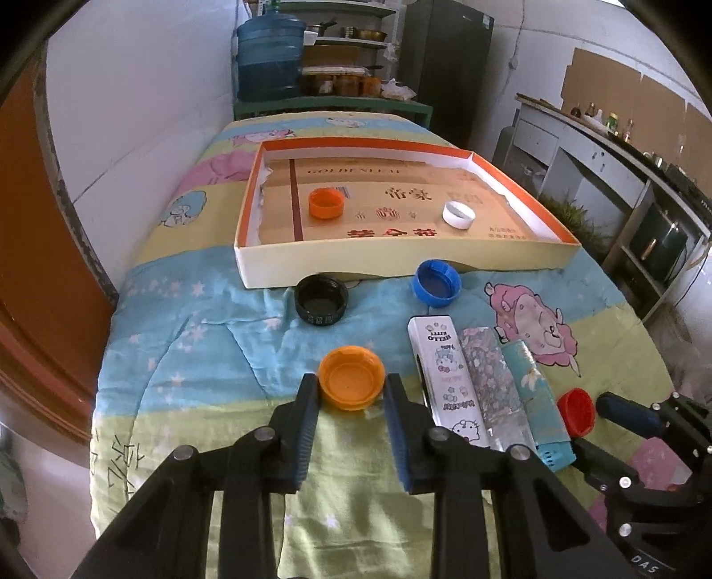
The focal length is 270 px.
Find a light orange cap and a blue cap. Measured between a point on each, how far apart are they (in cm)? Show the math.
Light orange cap: pixel (352, 383), depth ~ 12.5 cm
Blue cap: pixel (436, 282), depth ~ 17.4 cm
Offset across the image ~ 7.6 cm
Depth offset = 17.4 - 12.5 = 4.9 cm
Distance = sqrt(offset across the image**2 + depth offset**2) = sqrt(7.6**2 + 4.9**2) = 9.0 cm
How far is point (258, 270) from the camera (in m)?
0.150
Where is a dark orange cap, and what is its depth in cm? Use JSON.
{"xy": [326, 203], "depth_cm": 22.4}
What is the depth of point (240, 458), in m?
0.064
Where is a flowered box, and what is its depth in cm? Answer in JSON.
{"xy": [494, 383], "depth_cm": 11.7}
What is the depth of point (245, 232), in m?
0.163
